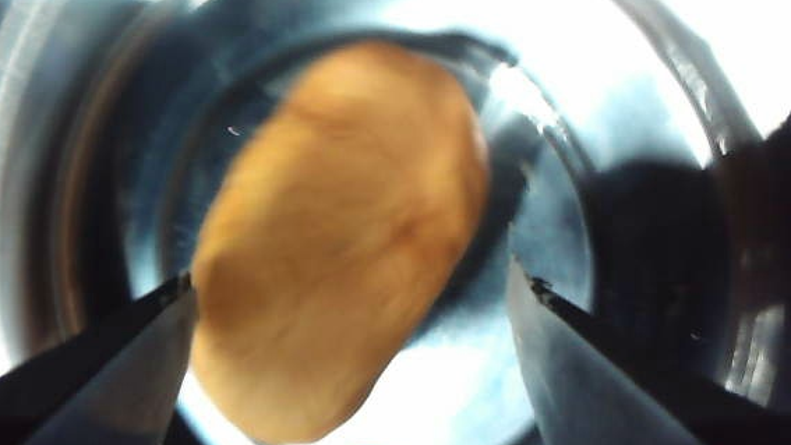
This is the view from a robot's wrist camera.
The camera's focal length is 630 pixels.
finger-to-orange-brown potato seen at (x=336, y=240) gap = 2 cm
